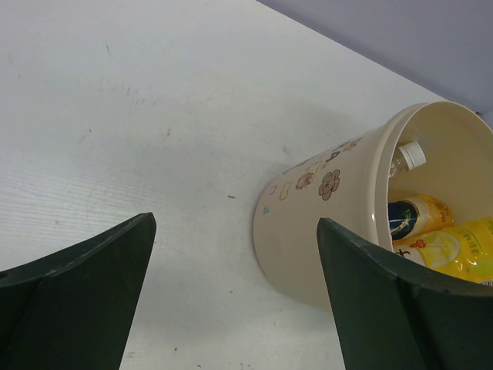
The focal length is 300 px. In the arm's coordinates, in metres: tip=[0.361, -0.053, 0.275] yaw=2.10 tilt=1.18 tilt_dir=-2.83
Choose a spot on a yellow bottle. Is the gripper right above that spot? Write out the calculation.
Yellow bottle: at (456, 250)
Where the gripper would land: (145, 245)
Gap right in the image ≈ 0.273 m
Gap up in the image ≈ -0.005 m
Image right, in the arm's axes = (cos(yaw), sin(yaw)) = (cos(2.10), sin(2.10)) = (-0.505, 0.863)
Image up, in the arm's axes = (-sin(yaw), cos(yaw)) = (-0.863, -0.505)
Move = gap right · image right + gap up · image up = 0.273 · (-0.505, 0.863) + (-0.005) · (-0.863, -0.505) = (-0.134, 0.238) m
New position = tip + move = (0.361, -0.053) + (-0.134, 0.238) = (0.227, 0.185) m
Distance to move = √((-0.134)² + 0.238²) = 0.273 m
Lined up (within 0.02 m)? 0.273 ≥ 0.02, so no
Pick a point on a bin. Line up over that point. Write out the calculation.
Bin: at (343, 185)
Where the gripper would land: (145, 245)
Gap right in the image ≈ 0.137 m
Gap up in the image ≈ 0.050 m
Image right, in the arm's axes = (cos(yaw), sin(yaw)) = (cos(2.10), sin(2.10)) = (-0.505, 0.863)
Image up, in the arm's axes = (-sin(yaw), cos(yaw)) = (-0.863, -0.505)
Move = gap right · image right + gap up · image up = 0.137 · (-0.505, 0.863) + 0.050 · (-0.863, -0.505) = (-0.112, 0.093) m
New position = tip + move = (0.361, -0.053) + (-0.112, 0.093) = (0.249, 0.040) m
Distance to move = √((-0.112)² + 0.093²) = 0.146 m
Lined up before moving (within 0.02 m)? 0.146 ≥ 0.02, so no
